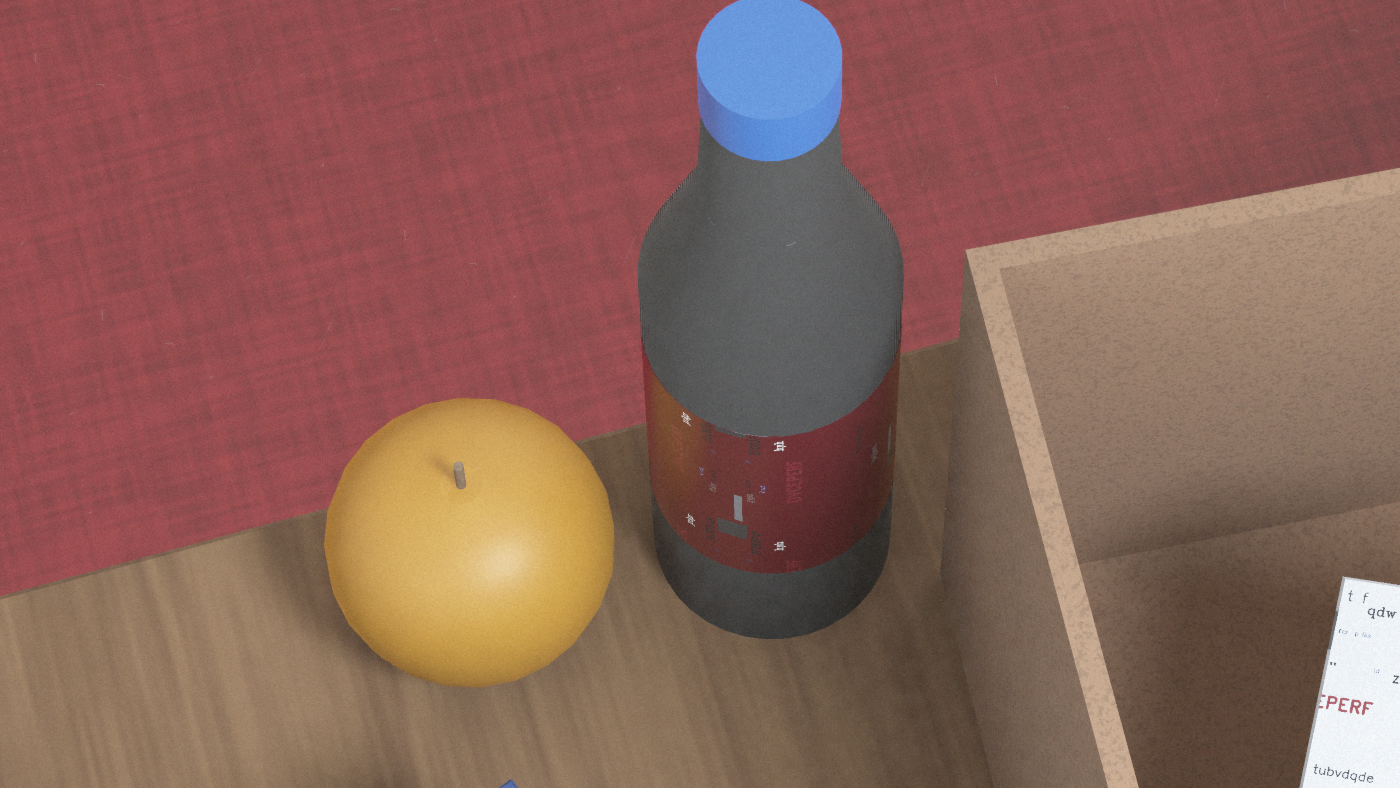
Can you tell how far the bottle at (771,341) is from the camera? It's about 94.7 cm away.
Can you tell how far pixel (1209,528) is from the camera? It's about 108.2 cm away.
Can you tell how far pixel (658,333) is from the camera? It's about 96.4 cm away.
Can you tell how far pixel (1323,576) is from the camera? It's about 108.3 cm away.
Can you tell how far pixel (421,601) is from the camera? It's about 102.7 cm away.
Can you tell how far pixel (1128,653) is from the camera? It's about 107.4 cm away.
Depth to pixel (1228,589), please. The camera is 108.1 cm from pixel (1228,589).
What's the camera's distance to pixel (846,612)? 108.2 cm.
